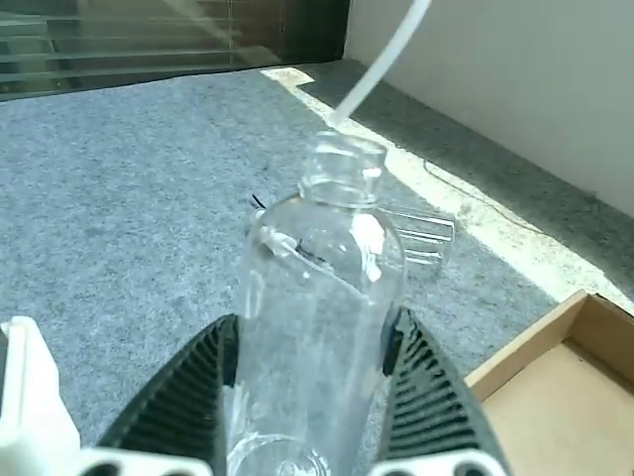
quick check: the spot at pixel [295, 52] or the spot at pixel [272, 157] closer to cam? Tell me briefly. That's the spot at pixel [272, 157].
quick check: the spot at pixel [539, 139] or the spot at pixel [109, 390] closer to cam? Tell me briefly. That's the spot at pixel [109, 390].
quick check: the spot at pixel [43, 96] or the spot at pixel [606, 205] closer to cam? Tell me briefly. That's the spot at pixel [606, 205].
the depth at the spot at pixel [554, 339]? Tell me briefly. It's about 11.4 in away.
